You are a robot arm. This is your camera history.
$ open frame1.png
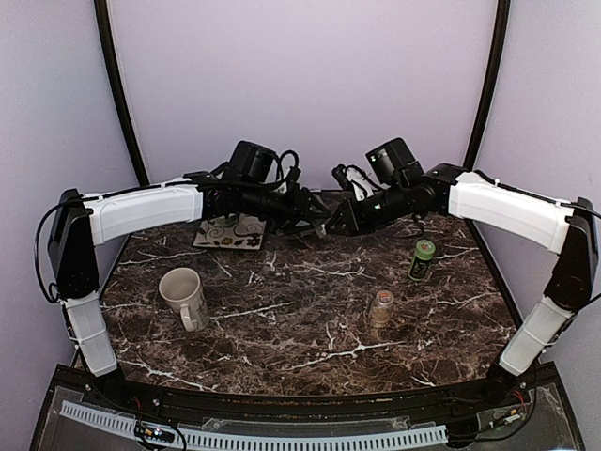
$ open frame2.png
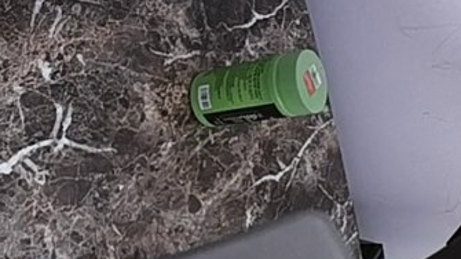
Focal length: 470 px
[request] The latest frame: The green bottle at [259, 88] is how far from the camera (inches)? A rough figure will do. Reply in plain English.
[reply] 14 inches from the camera.
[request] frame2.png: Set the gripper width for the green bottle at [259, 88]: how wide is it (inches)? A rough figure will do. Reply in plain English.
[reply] I'd put it at 2 inches.
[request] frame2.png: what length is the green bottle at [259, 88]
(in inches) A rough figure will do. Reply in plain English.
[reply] Roughly 5 inches at its longest.
